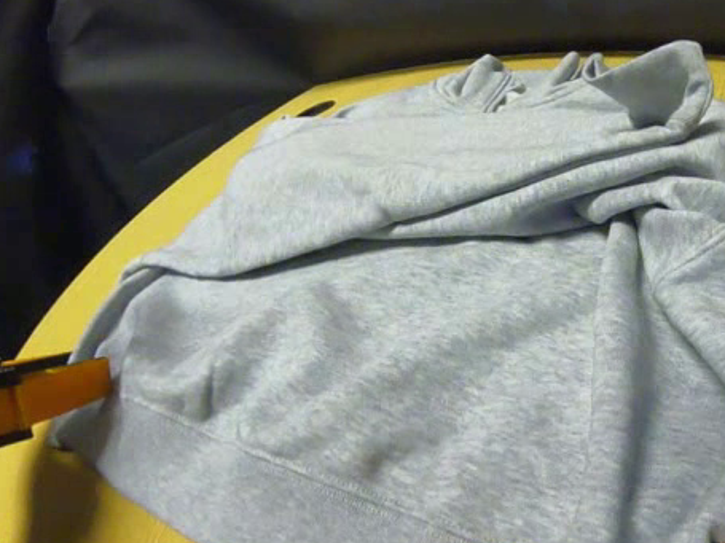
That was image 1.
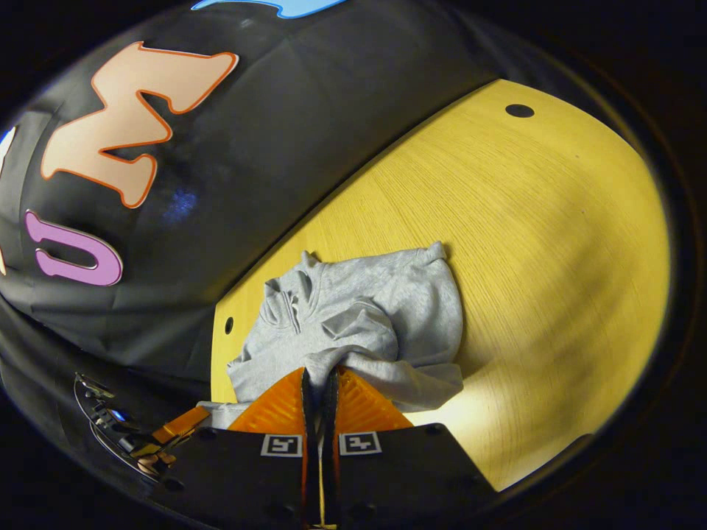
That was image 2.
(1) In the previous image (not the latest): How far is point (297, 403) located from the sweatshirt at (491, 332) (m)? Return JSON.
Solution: {"answer_m": 0.088}
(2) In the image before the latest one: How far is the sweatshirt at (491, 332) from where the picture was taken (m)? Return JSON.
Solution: {"answer_m": 0.198}
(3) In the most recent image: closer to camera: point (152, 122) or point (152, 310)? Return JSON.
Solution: {"answer": "point (152, 122)"}
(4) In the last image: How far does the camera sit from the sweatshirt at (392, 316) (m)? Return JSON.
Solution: {"answer_m": 0.239}
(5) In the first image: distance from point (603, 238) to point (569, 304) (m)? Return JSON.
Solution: {"answer_m": 0.048}
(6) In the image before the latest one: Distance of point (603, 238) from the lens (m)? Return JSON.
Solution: {"answer_m": 0.215}
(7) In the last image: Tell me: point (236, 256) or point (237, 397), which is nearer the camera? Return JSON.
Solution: {"answer": "point (237, 397)"}
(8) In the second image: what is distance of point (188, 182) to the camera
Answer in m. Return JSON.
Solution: {"answer_m": 0.316}
